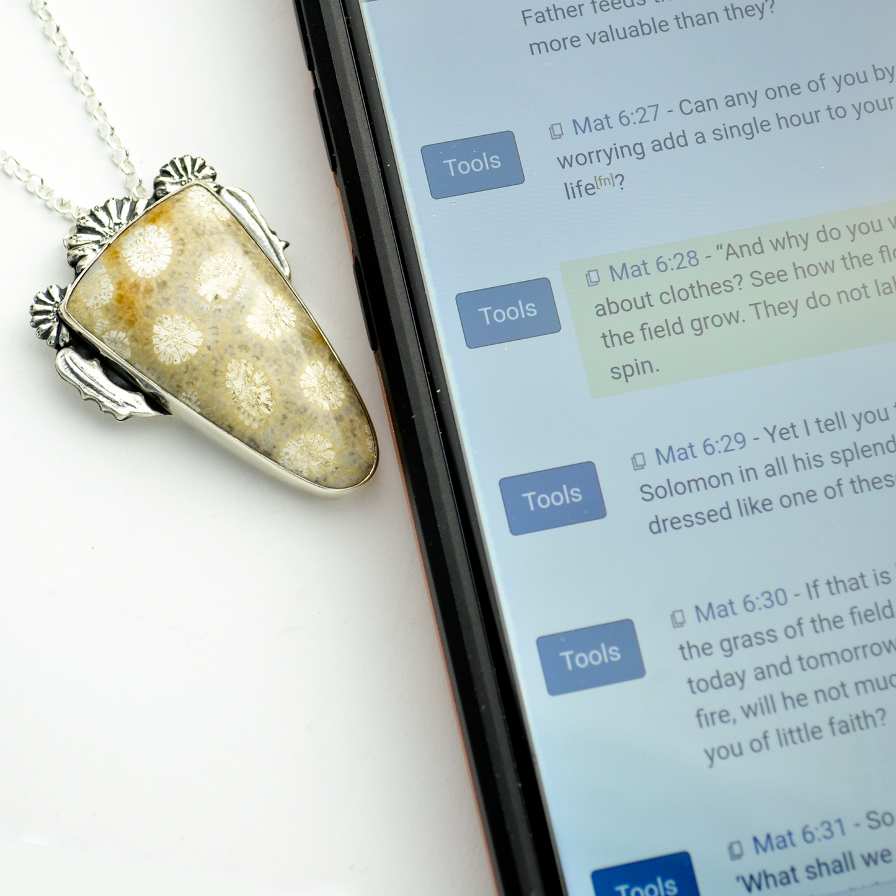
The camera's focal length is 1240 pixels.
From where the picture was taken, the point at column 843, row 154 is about 5.2 inches away.
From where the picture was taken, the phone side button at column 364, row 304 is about 5.2 inches away.
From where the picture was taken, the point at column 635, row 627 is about 4.9 inches away.
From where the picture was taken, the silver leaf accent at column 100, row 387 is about 5.3 inches away.
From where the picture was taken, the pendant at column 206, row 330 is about 5.2 inches away.
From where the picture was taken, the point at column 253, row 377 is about 5.2 inches away.
